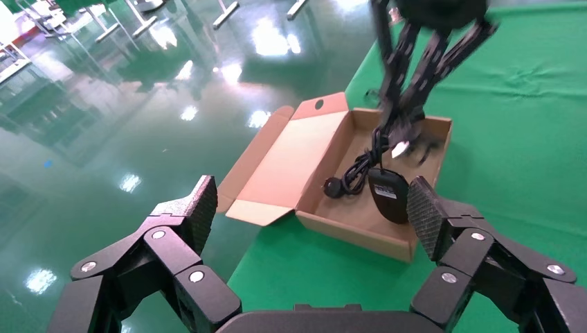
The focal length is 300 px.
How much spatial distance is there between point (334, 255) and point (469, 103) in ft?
1.25

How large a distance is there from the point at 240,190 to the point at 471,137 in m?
0.43

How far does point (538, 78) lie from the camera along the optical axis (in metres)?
0.54

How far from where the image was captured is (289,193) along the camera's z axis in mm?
545

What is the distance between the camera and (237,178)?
62.3 cm

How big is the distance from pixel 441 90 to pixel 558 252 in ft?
1.15

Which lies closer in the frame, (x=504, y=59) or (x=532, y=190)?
(x=532, y=190)

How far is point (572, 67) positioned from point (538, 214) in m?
0.32

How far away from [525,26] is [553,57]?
0.393 ft

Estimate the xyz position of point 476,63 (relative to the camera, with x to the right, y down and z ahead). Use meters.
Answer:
(0.377, -0.220, 0.617)

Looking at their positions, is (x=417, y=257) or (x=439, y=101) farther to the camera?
(x=439, y=101)

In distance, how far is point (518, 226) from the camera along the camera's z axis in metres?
0.40

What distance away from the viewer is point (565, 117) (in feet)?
1.57

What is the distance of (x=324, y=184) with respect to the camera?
1.709 ft

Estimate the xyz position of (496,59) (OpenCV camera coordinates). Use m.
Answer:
(0.411, -0.225, 0.605)

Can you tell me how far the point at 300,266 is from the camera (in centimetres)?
46.9

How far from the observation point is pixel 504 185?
444 mm

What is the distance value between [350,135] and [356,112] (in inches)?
1.71

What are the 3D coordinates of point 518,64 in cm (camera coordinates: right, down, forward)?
(43.7, -20.6, 58.0)

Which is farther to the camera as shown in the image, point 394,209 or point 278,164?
point 278,164

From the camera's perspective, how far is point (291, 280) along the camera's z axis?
0.46 m
